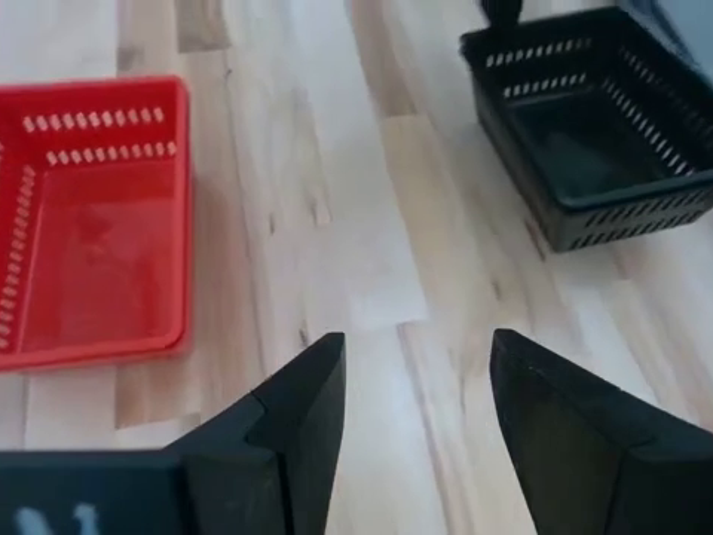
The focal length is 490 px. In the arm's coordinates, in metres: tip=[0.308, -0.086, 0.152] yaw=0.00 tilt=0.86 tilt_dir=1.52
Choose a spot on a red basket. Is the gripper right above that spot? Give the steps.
Red basket: pixel (55, 223)
Going straight down, the gripper lands at: (371, 458)
Gap right in the image ≈ -0.188 m
Gap up in the image ≈ 0.126 m
Image right, in the arm's axes = (cos(yaw), sin(yaw)) = (cos(0.00), sin(0.00)) = (1.000, 0.000)
Image up, in the arm's axes = (-sin(yaw), cos(yaw)) = (0.000, 1.000)
Move = gap right * image right + gap up * image up = -0.188 * (1.000, 0.000) + 0.126 * (0.000, 1.000) = (-0.188, 0.126) m
New position = tip + move = (0.308, -0.086) + (-0.188, 0.126) = (0.120, 0.040) m
Distance to move = sqrt((-0.188)^2 + 0.126^2) = 0.226 m
Lined up (within 0.02 m)? 0.226 >= 0.02, so no
